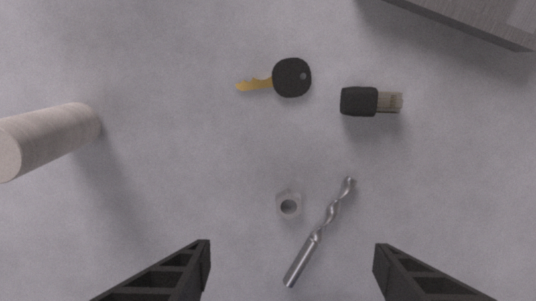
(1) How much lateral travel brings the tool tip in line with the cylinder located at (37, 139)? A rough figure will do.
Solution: Left: 0.11 m
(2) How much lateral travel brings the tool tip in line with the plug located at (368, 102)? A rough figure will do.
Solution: Right: 0.04 m
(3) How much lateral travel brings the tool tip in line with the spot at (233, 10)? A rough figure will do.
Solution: Left: 0.03 m
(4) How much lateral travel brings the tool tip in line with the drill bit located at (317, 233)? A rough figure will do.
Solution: Right: 0.02 m
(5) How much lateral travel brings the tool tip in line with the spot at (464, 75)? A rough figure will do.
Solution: Right: 0.10 m
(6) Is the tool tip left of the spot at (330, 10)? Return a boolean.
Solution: True
